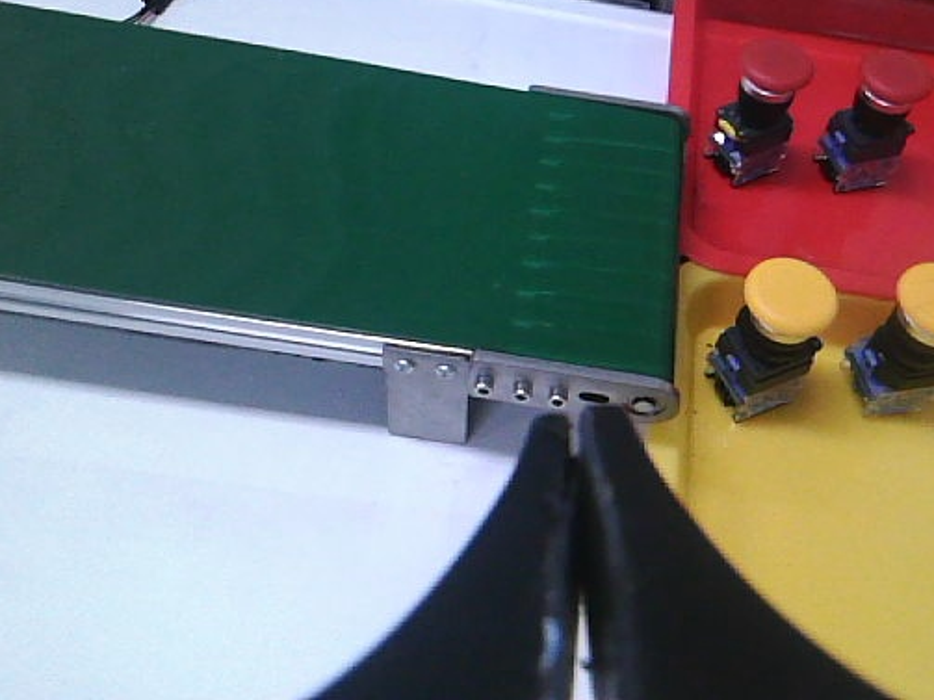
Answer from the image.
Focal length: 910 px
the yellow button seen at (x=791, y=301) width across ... 36 millimeters.
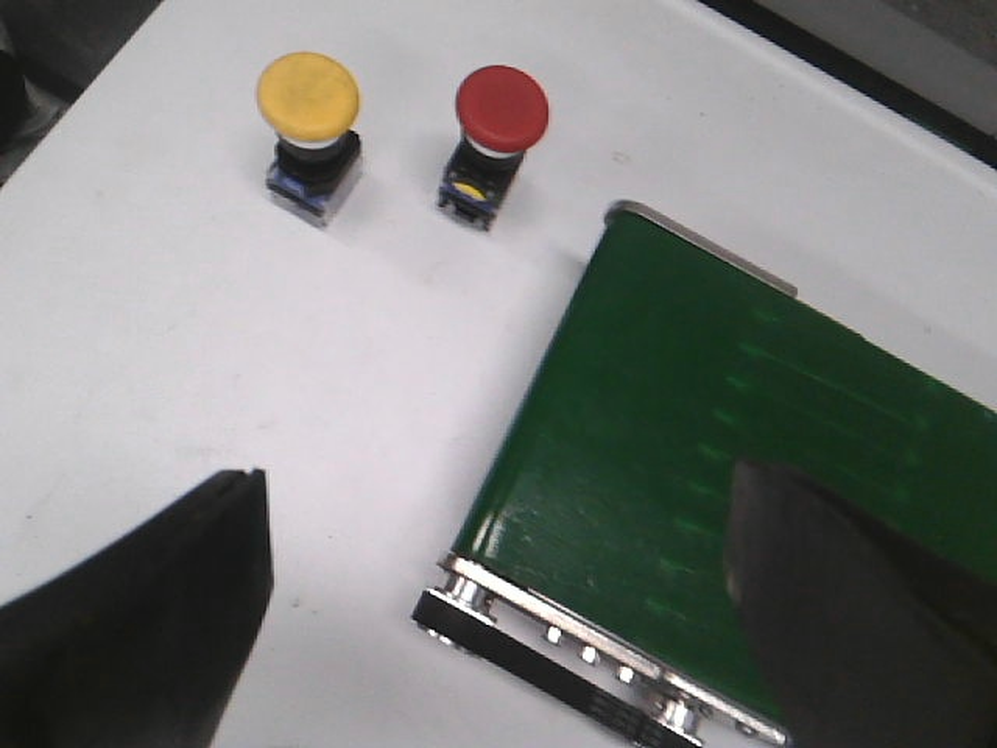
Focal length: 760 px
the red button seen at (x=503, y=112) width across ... 37 millimeters.
